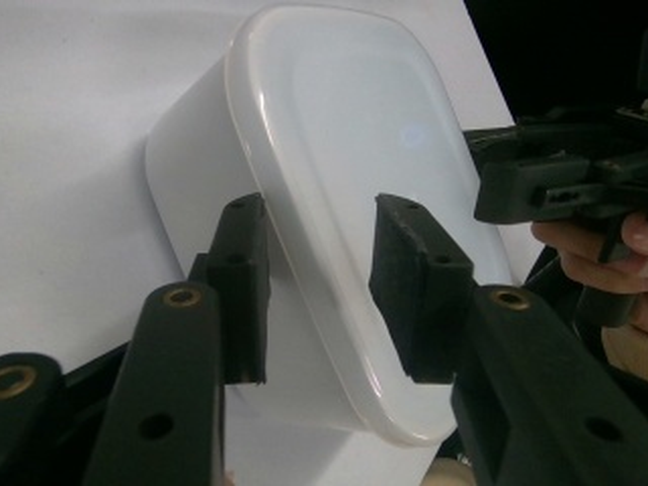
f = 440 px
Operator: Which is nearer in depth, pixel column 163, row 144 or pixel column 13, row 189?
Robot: pixel column 13, row 189
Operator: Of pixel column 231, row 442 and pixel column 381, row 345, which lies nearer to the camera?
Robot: pixel column 381, row 345
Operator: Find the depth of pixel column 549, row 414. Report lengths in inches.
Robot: 2.0 in
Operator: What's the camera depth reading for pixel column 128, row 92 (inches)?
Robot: 5.8 in
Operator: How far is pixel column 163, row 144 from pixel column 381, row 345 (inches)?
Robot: 3.5 in
